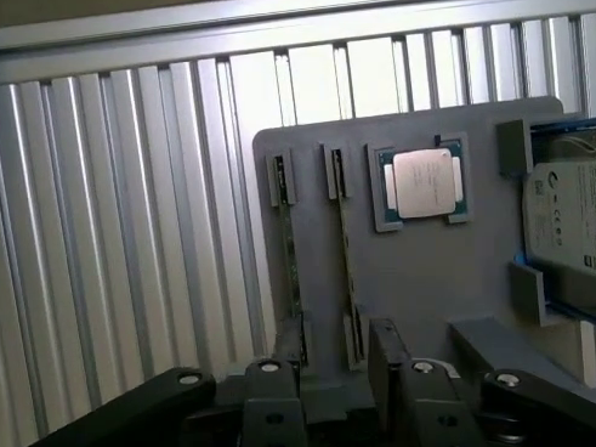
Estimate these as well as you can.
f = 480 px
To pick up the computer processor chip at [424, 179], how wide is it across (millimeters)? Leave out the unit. 38
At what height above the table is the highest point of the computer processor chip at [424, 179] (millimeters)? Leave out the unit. 22
